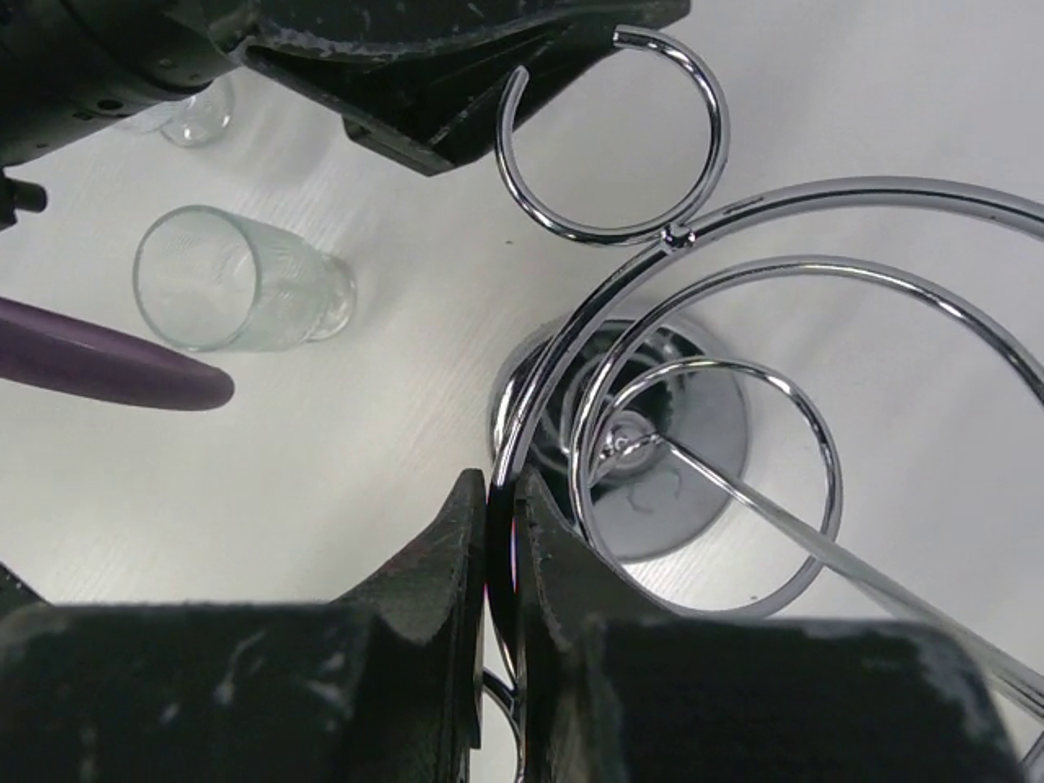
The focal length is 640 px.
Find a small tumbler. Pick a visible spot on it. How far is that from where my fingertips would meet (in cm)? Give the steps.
Where the fingertips would meet: at (505, 483), depth ≈ 14.9 cm
Small tumbler: at (225, 281), depth ≈ 34.0 cm
Forward = object depth - fingertip depth = 34.0 - 14.9 = 19.1 cm
Right of the fingertips ≈ -15.5 cm
Down from the fingertips ≈ -8.2 cm
Distance = sqrt(forward^2 + right^2 + down^2) = sqrt(19.1^2 + (-15.5)^2 + (-8.2)^2) = 25.9 cm
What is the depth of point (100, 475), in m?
0.437
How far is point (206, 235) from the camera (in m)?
0.300
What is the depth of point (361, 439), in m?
0.403
